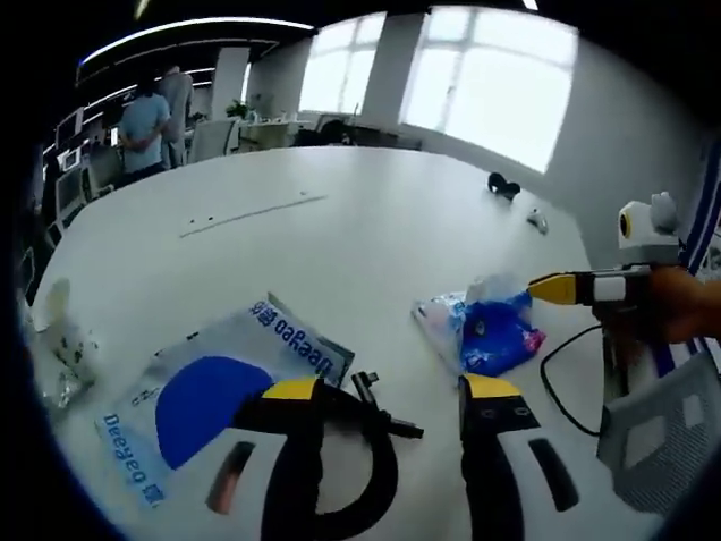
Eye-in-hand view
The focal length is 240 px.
Can you tell how far the point at [351, 438] is from the camera? (Unit: centimeters) No need to be exact. Reply in plain English.
13 centimeters or so.
farther from camera: the point at [510, 248] than the point at [475, 121]?
No
Between the point at [337, 449] and the point at [288, 132], which is at greater depth? Reply in plain English.
The point at [288, 132], by depth.
Estimate the distance between the camera and the point at [232, 175]. (Unit: centimeters) No need to be exact. Reply in plain English.
I'd estimate 54 centimeters.
Range to the point at [211, 216]? (Unit: centimeters) No need to be exact. Reply in plain English.
Close to 35 centimeters.
Please determine how far apart the point at [475, 121] and the point at [288, 132] are. (Unit: centimeters) No need to be exact. Reply in plain English.
Somewhere around 231 centimeters.
How far would I have to move to get from the point at [232, 175] to the point at [337, 449] in a straight line? (Unit: centimeters) No need to be exact. Reply in plain English.
About 65 centimeters apart.
